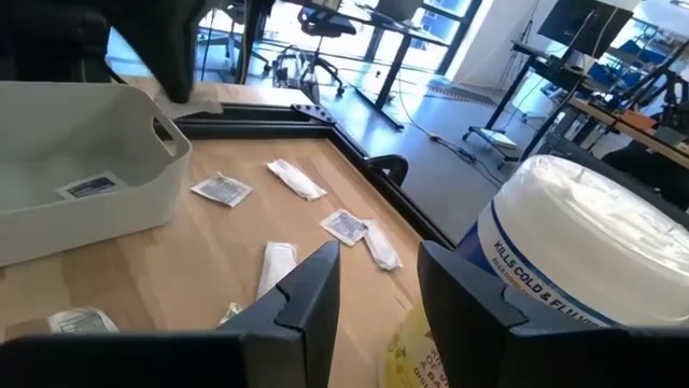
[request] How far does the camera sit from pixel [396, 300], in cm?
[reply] 37.2 cm
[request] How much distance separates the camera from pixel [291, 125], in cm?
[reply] 56.5 cm
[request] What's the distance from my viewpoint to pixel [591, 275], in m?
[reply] 0.156 m
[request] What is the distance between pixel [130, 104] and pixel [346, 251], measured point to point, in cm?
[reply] 27.7 cm
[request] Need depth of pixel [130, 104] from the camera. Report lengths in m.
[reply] 0.356 m
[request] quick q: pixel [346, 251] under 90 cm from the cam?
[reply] Yes
